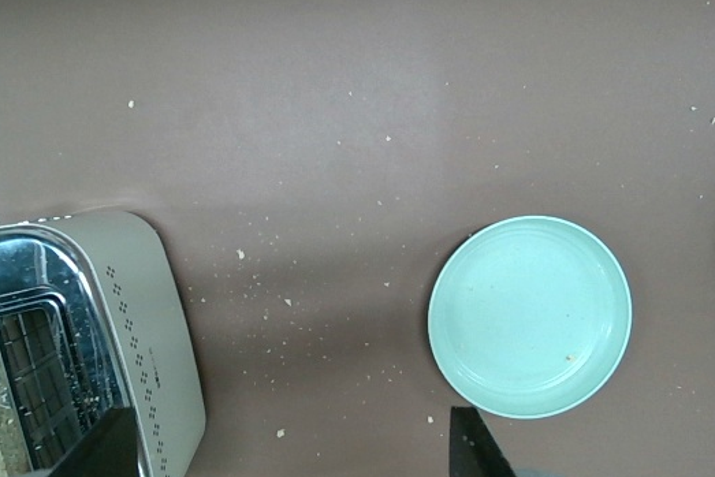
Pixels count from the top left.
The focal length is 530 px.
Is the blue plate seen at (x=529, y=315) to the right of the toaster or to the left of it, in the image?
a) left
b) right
b
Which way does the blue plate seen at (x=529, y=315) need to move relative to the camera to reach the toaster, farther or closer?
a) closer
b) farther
a
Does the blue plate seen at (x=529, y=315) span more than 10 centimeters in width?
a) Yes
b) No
a
